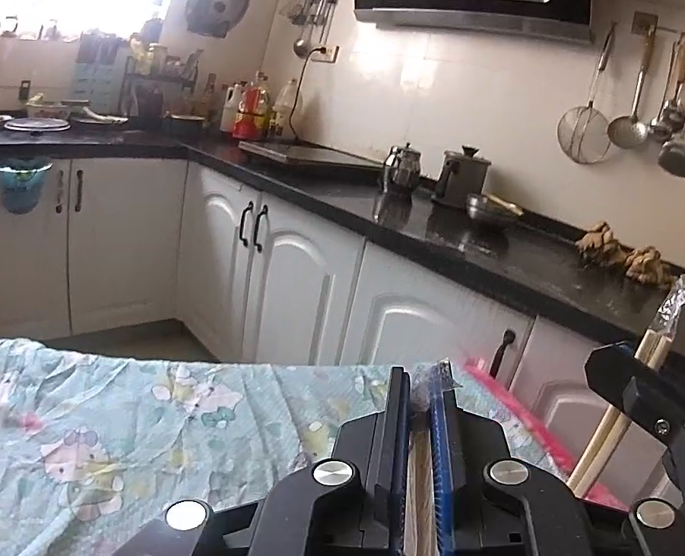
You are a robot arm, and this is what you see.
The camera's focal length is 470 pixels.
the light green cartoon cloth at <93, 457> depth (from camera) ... 41.8 centimeters.
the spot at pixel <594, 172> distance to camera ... 109.4 centimeters.
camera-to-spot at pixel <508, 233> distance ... 107.8 centimeters.
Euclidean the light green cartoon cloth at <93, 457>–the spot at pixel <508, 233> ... 98.2 centimeters.
